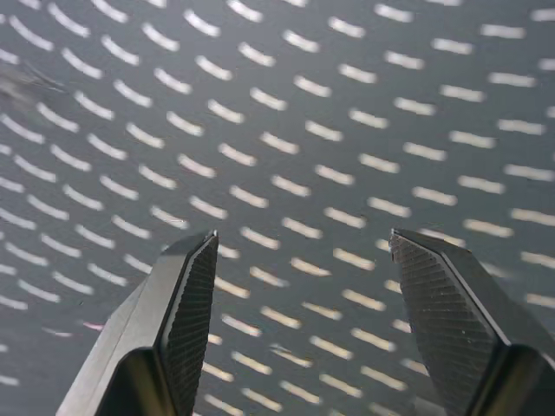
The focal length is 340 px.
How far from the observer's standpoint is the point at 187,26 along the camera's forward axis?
0.555 ft

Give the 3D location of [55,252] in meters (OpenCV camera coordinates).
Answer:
(-0.121, 0.024, 0.184)

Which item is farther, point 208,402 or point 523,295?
point 208,402

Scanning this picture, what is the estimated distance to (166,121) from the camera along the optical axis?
17.4cm

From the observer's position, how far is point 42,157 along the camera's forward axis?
0.182m

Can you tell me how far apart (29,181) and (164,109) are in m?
0.085

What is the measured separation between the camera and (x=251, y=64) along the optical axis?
0.548ft

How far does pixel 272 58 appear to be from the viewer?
0.165m

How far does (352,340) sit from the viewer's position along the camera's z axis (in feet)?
0.549

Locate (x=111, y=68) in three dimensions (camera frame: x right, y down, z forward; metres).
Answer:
(-0.086, -0.073, 0.175)

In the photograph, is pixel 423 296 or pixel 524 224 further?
pixel 524 224

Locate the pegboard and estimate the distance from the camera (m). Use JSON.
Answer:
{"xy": [348, 105], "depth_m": 0.162}

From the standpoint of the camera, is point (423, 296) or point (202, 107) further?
point (202, 107)

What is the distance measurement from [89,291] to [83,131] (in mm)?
86

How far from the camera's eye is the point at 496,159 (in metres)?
0.154

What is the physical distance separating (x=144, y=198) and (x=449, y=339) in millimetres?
153

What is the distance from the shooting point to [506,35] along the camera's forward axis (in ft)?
0.490

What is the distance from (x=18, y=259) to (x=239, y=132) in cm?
14.3
